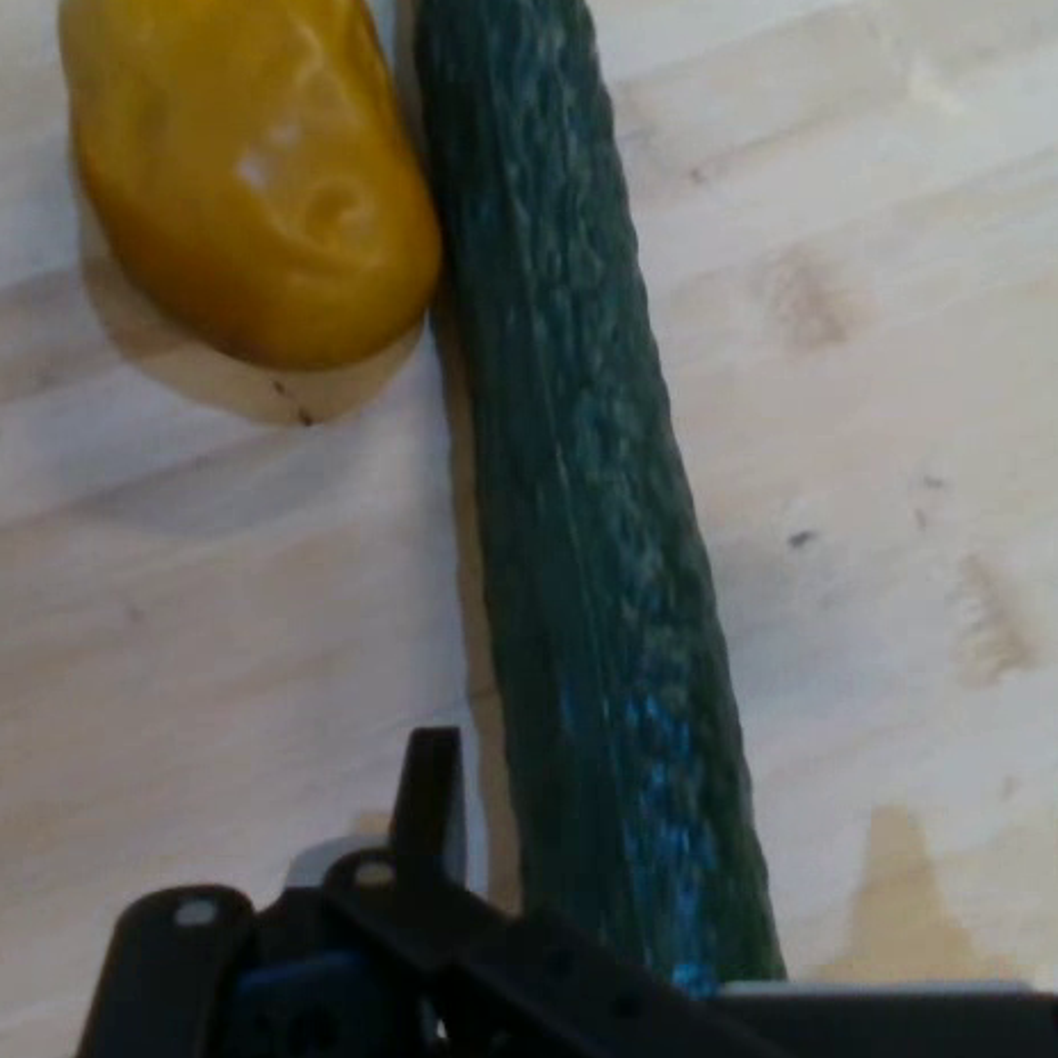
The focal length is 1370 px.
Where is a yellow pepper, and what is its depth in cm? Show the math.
Pixel: (245, 160)
Opposite edges: (84, 189), (410, 146)
Size in pixels = √((410 − 84)² + (189 − 146)²) = 329 px
True size ≈ 5.6 cm
Distance from the camera = focal length × true size ÷ size in pixels = 1370 × 5.6 ÷ 329 = 23.3 cm
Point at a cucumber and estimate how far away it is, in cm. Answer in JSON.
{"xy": [625, 749], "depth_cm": 21.0}
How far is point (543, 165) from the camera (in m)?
0.250
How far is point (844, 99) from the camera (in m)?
0.293
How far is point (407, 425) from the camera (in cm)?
27.0
